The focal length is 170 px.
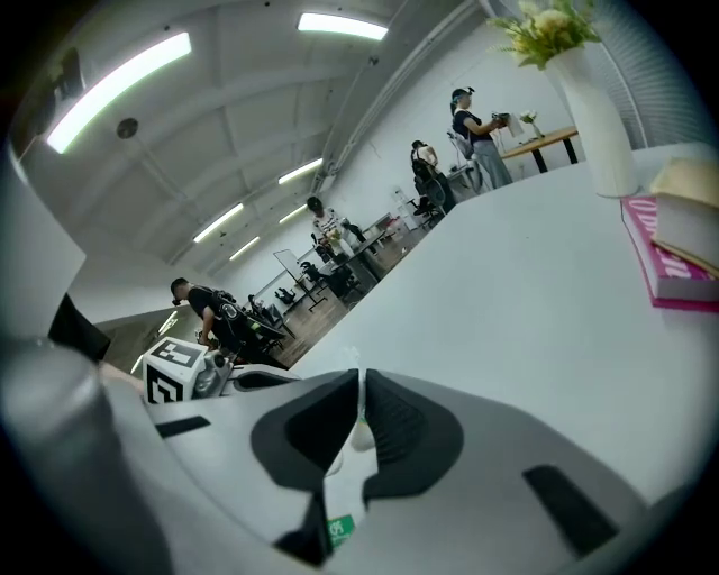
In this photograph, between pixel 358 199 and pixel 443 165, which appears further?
pixel 358 199

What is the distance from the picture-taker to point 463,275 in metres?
0.26

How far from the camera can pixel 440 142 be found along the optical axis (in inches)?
101.96

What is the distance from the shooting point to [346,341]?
12.82 inches

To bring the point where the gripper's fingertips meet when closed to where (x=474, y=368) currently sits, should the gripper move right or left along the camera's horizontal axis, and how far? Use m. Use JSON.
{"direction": "right", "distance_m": 0.112}

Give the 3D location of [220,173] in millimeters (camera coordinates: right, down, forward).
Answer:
(-3059, -2457, 2594)

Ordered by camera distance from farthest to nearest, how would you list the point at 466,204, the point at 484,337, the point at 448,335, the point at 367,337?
the point at 466,204 > the point at 367,337 > the point at 448,335 > the point at 484,337

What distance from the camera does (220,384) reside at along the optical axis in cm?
15.3

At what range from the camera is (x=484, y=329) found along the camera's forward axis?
158 mm

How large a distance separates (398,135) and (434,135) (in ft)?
3.02

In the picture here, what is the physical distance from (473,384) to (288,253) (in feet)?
16.78

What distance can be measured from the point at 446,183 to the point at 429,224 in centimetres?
123.8

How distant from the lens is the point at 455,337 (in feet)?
0.58

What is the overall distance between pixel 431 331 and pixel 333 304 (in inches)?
135.35

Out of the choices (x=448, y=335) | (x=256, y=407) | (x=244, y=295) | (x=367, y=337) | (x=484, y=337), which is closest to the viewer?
(x=256, y=407)

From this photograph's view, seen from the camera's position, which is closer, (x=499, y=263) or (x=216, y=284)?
(x=499, y=263)

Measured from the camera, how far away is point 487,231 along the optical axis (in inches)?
12.28

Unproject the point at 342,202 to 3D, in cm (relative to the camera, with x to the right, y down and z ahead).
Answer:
(-75.9, -311.6, 582.5)

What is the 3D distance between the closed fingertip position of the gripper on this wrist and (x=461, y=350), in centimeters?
12.4

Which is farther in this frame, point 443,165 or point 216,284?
point 216,284

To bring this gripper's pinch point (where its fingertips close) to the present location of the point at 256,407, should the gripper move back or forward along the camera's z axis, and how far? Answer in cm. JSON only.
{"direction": "back", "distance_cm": 5.3}

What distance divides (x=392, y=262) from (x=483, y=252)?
10.081 ft

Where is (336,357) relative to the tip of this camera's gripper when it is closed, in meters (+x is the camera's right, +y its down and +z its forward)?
(-0.042, 0.078, 0.192)

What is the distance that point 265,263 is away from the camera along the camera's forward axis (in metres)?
5.62

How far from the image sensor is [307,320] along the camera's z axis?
378.0cm

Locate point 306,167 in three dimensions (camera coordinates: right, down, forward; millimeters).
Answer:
(-1401, -2961, 3574)

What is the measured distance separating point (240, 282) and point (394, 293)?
22.155 feet
